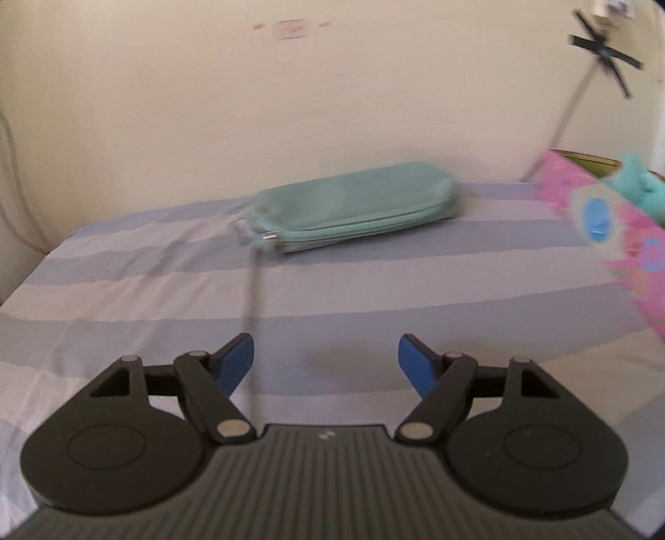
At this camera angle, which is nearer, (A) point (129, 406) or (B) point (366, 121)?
(A) point (129, 406)

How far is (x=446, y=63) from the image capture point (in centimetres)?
31.3

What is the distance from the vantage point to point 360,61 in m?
0.315

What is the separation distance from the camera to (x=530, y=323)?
0.178 metres

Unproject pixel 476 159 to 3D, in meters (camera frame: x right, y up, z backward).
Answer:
(0.218, 0.153, -0.390)

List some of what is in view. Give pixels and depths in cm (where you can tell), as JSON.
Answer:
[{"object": "cream wall", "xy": [290, 104], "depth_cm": 34.4}, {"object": "blue-and-lilac striped bedsheet", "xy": [374, 283], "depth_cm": 22.9}, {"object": "thin grey cord", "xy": [252, 307]}, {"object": "turquoise plush toy", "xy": [640, 189]}, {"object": "pink rectangular tin box", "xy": [624, 249]}, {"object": "long mint-green zipped fabric pouch", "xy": [353, 209], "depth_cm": 26.7}]

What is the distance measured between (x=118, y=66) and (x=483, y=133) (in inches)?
20.33

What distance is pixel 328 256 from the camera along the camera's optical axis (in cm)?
26.1

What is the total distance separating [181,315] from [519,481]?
0.230m

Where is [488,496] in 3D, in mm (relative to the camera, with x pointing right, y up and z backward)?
(28, -39, -36)

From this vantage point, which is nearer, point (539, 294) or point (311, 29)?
point (539, 294)

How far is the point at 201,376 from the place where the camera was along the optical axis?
0.082 metres

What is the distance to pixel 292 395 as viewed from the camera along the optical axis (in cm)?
15.9

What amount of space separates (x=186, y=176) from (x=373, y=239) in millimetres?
282

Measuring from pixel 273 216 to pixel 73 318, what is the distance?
0.715 feet

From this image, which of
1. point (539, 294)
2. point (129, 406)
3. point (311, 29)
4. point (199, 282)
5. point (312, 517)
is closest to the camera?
point (312, 517)

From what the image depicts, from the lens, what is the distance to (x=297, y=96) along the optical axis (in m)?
0.338

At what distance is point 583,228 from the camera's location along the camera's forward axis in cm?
26.2
